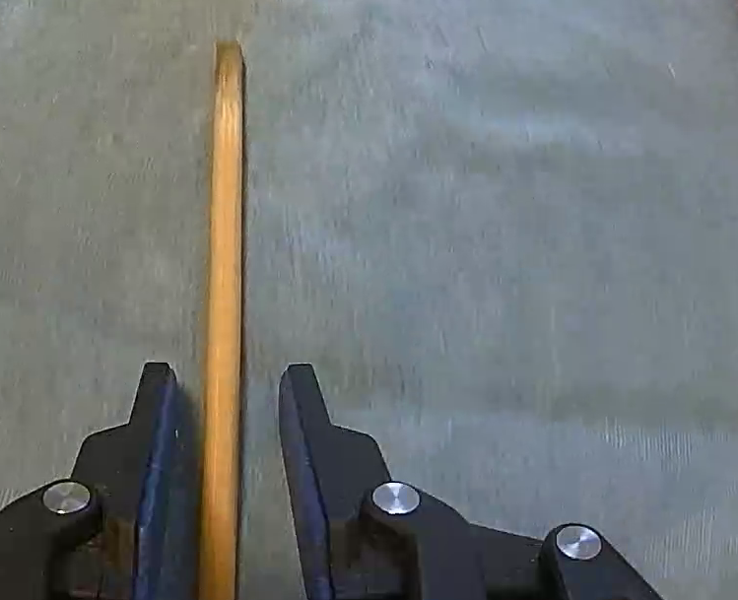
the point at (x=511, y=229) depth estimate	5.9 inches
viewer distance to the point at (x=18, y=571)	2.3 inches
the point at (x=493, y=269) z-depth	5.7 inches
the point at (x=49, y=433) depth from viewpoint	4.7 inches
